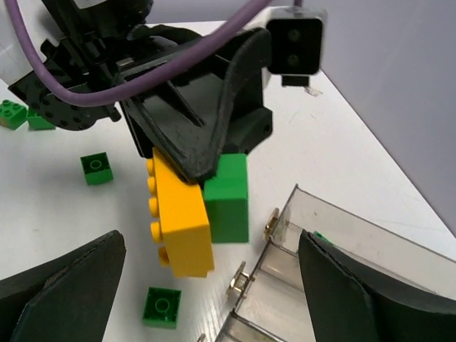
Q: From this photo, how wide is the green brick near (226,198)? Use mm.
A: 18 mm.
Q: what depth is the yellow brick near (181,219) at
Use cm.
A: 13.2 cm.
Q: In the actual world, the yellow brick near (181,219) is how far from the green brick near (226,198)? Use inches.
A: 0.8 in.
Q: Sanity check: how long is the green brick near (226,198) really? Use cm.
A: 4.2 cm.
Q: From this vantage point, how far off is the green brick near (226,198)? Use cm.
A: 13.9 cm.
